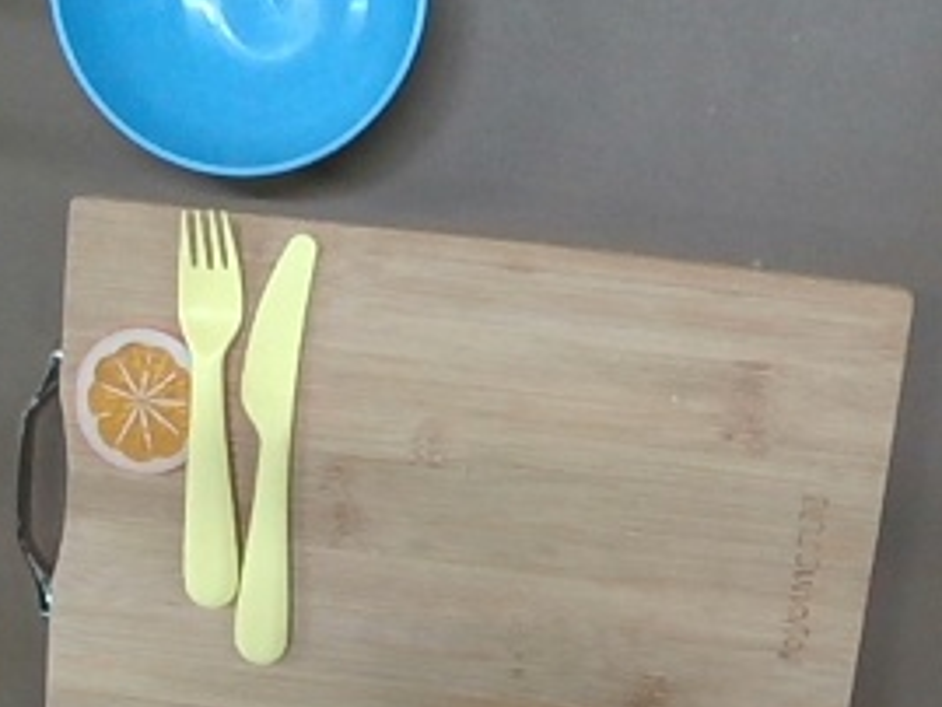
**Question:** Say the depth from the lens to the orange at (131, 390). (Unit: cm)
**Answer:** Close to 53.7 cm.

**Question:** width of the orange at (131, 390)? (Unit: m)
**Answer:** Probably around 0.046 m.

